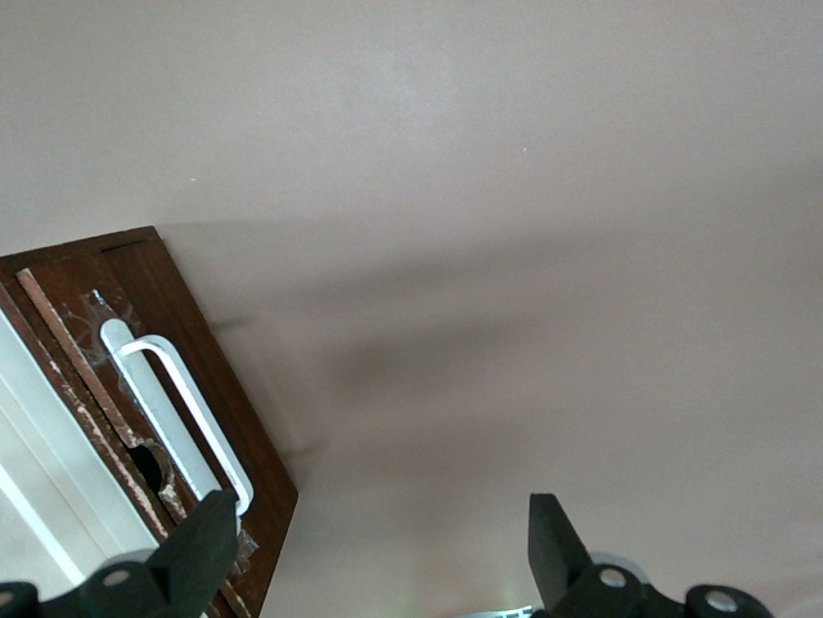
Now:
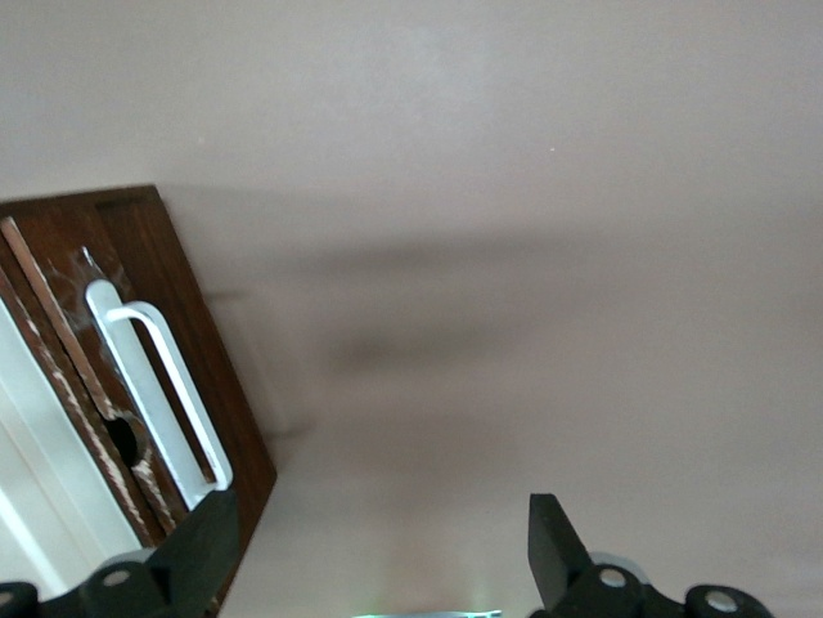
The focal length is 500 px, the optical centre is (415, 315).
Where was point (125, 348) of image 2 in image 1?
[141, 379]
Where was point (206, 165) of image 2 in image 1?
[200, 202]
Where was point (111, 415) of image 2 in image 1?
[133, 443]
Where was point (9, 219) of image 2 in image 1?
[26, 270]
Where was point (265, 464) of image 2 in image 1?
[285, 482]
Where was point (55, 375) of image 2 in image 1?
[79, 409]
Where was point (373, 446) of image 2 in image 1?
[387, 454]
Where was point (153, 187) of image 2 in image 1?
[152, 228]
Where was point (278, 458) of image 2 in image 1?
[297, 477]
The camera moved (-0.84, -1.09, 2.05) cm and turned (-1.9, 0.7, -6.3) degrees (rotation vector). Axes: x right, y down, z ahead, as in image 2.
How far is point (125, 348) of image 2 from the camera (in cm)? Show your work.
Same point in image 1: (141, 379)
Lens distortion: small
Without the rotation = (141, 379) rotated by (1.9, -0.7, 6.3) degrees = (129, 332)
Disparity in y = 332 - 348 = -16 px
Pixels from centre = 332 - 315 = 17 px
Depth = (focal length * move down - pixels from centre * move ahead) / disparity = (500 * (-1.09) - 17 * 2.05) / (-16) = (-545 - 34.85) / (-16) = -579.85 / (-16) = 36.2 cm
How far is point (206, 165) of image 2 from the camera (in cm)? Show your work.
Same point in image 1: (200, 202)
Lens distortion: small
Without the rotation = (200, 202) rotated by (1.9, -0.7, 6.3) degrees = (206, 160)
Disparity in y = 160 - 165 = -5 px, too small to triangulate
Depth by eye: about 48.9 cm
